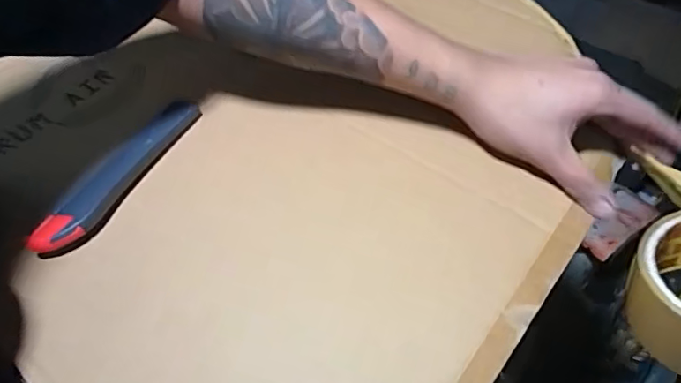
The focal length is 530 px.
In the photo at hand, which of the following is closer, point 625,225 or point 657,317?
point 657,317

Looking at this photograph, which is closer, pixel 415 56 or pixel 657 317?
pixel 657 317

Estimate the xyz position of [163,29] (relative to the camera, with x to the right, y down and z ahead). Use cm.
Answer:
(-16.5, -15.1, 49.6)

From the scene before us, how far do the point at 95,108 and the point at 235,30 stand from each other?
0.545 feet

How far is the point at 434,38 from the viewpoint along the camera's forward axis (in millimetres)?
381

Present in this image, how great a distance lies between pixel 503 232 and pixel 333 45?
6.86 inches

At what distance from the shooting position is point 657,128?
37.2 cm

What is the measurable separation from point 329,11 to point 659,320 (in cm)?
27.4

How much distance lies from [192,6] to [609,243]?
1249mm

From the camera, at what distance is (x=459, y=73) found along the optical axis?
0.372m

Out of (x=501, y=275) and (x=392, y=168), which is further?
(x=392, y=168)

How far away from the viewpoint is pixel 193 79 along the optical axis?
18.53 inches

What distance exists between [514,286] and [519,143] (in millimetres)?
100

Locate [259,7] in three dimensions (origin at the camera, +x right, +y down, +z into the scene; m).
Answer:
(-0.055, -0.124, 0.359)

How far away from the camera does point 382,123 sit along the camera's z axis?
0.427 metres

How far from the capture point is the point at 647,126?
0.371m

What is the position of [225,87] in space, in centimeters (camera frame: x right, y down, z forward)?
(-10.1, -9.1, 46.7)

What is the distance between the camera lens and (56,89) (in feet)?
1.534

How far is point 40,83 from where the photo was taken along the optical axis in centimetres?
47.6

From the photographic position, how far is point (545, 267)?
1.127 ft

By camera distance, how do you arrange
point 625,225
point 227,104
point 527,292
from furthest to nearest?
point 625,225 → point 227,104 → point 527,292

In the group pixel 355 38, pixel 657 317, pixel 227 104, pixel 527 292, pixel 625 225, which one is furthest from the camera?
pixel 625 225

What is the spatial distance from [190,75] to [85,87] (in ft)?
0.304
